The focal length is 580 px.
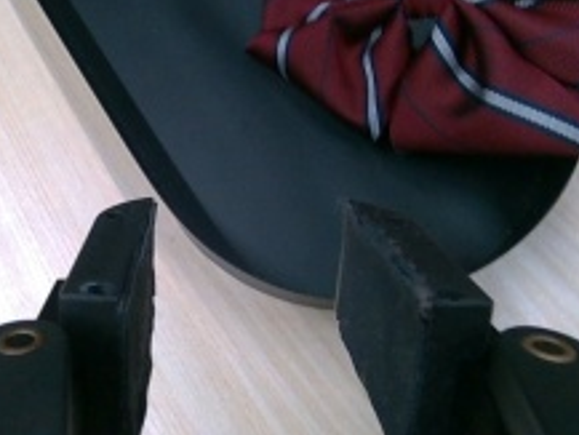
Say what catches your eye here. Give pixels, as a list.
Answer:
- bow tie (460, 30)

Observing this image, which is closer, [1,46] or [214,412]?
[214,412]

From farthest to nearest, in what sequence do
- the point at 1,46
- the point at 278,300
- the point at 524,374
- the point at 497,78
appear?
the point at 1,46 → the point at 278,300 → the point at 497,78 → the point at 524,374

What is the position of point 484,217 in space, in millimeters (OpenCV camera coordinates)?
(68, 0, 223)

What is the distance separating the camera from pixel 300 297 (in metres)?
0.192

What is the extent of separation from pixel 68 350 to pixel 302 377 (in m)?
0.151

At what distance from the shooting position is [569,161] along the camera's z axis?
19.6 cm

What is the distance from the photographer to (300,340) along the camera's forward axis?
0.211 m

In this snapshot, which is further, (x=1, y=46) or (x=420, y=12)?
(x=1, y=46)

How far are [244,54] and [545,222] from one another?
13.0 centimetres

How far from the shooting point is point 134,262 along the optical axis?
7.9cm

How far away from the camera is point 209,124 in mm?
231

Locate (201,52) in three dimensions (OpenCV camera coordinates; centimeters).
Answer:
(-3.7, -7.0, 23.9)

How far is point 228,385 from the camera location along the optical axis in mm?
206

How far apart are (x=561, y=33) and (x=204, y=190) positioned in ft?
0.421

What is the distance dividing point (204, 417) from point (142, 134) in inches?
4.39

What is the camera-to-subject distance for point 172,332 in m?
0.210

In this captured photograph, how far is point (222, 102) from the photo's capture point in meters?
0.233
